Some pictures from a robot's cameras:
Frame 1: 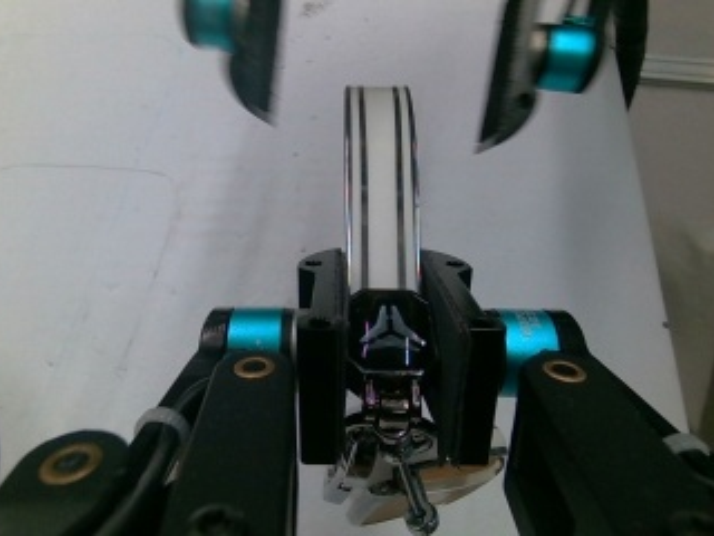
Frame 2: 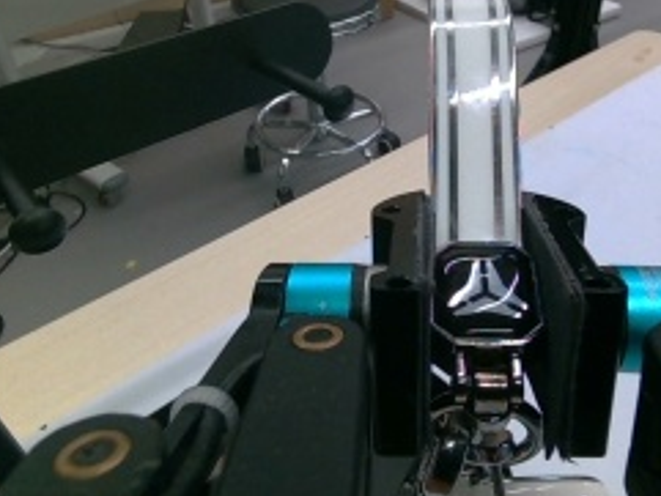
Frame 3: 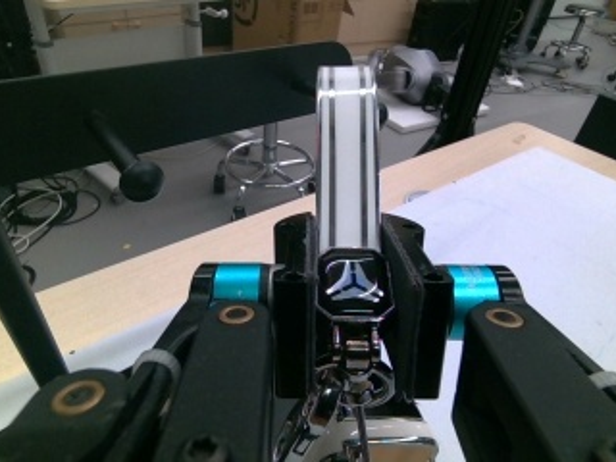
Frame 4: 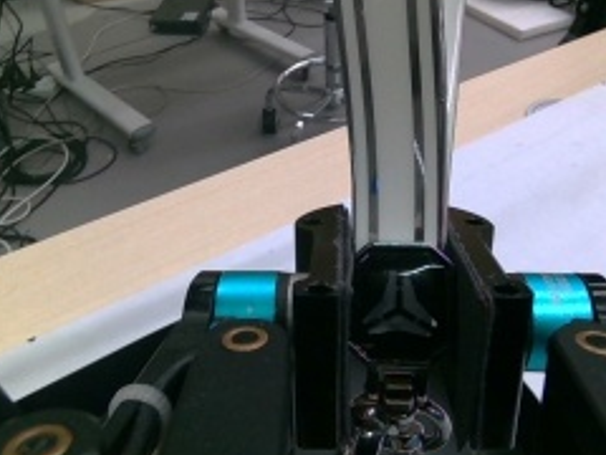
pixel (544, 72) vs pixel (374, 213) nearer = pixel (374, 213)
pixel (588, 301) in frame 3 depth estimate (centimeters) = 34.4
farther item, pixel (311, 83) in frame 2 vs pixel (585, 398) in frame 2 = pixel (311, 83) in frame 2
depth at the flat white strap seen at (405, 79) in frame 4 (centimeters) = 9.4
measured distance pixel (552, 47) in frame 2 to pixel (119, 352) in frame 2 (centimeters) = 135.7
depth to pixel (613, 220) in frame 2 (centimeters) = 38.3
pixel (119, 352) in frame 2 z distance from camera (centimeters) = 36.2
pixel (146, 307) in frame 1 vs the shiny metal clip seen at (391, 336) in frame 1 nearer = shiny metal clip seen at (391, 336) in frame 1
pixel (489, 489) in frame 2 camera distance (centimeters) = 8.4
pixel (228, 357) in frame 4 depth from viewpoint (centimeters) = 6.8
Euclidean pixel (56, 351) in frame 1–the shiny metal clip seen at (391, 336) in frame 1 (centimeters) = 22.9
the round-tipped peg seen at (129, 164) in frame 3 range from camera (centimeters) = 8.6
